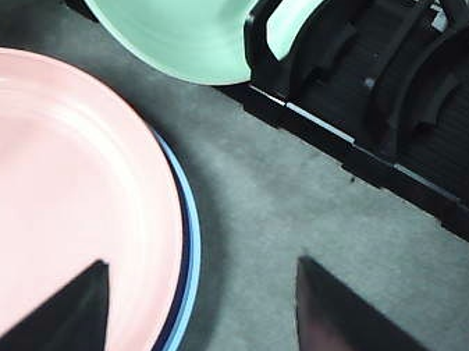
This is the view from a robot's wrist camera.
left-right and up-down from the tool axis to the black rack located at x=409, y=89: right: 0.11 m, down: 0.03 m
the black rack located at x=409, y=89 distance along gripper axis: 0.21 m
